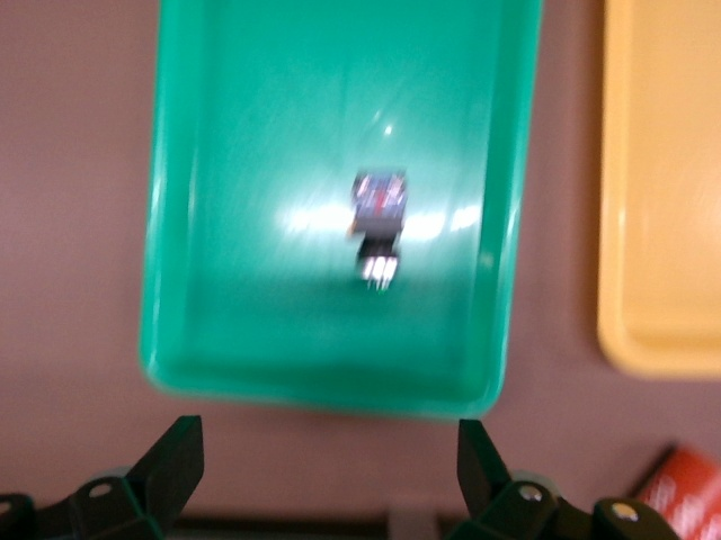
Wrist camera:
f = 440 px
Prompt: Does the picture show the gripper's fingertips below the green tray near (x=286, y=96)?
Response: Yes.

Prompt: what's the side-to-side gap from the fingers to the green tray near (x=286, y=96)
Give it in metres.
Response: About 0.043 metres to the left.

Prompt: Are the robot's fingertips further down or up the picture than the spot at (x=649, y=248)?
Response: The robot's fingertips are further down in the picture.

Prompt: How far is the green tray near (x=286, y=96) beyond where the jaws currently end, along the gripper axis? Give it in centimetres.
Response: 16.9 centimetres more.

